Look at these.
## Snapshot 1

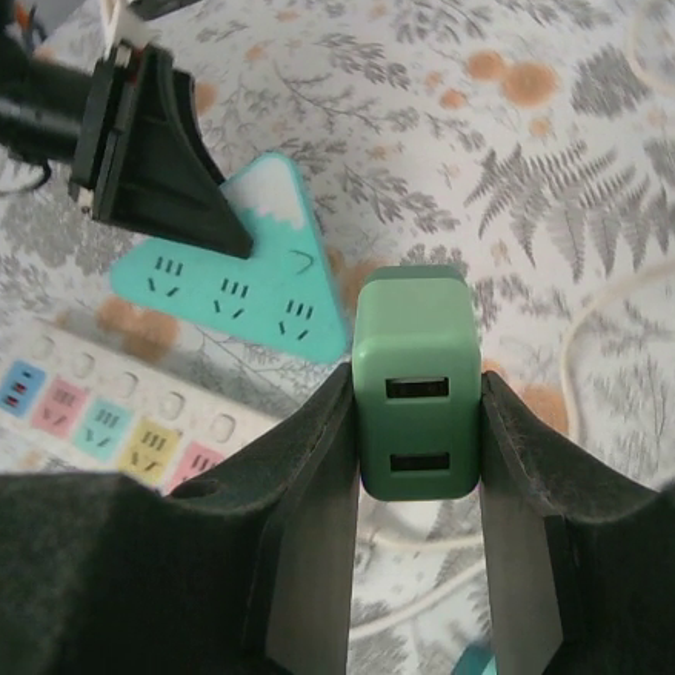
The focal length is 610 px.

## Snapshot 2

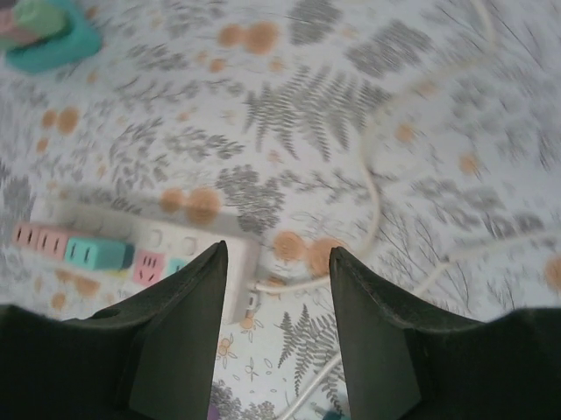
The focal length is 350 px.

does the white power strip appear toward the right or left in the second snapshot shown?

left

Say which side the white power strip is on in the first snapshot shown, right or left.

left

